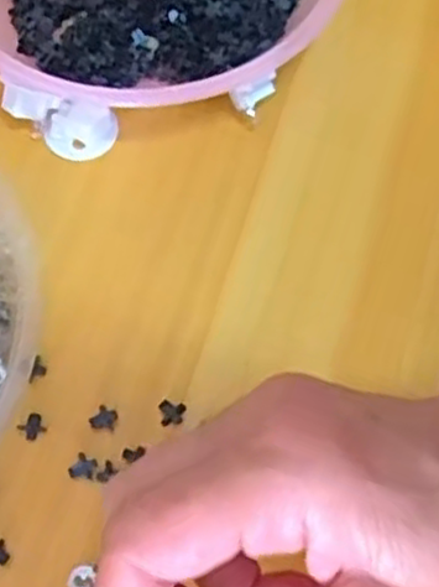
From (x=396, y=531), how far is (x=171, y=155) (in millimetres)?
245

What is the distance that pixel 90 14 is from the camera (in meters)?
0.412

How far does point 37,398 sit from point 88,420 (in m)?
0.022

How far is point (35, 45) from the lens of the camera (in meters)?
0.402

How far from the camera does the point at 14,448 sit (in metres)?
0.324

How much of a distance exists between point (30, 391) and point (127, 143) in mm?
125

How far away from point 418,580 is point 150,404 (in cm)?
16.3

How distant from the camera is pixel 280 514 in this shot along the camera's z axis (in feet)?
0.609

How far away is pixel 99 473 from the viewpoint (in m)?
0.320

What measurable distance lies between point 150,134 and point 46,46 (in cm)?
6.6

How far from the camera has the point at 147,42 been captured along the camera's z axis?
407 mm

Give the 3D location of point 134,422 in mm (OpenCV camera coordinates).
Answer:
(-33, 49, 330)

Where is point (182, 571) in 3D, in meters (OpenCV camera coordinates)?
(-0.008, 0.062, 0.194)

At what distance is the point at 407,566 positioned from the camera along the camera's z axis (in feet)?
0.612

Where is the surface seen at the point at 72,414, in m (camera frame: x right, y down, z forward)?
(-0.057, 0.046, 0.331)

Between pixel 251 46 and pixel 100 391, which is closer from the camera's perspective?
pixel 100 391

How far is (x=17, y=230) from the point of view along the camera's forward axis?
1.053 feet

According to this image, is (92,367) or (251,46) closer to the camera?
(92,367)

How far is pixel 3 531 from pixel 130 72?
0.213 m

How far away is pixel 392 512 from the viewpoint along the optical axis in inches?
7.32
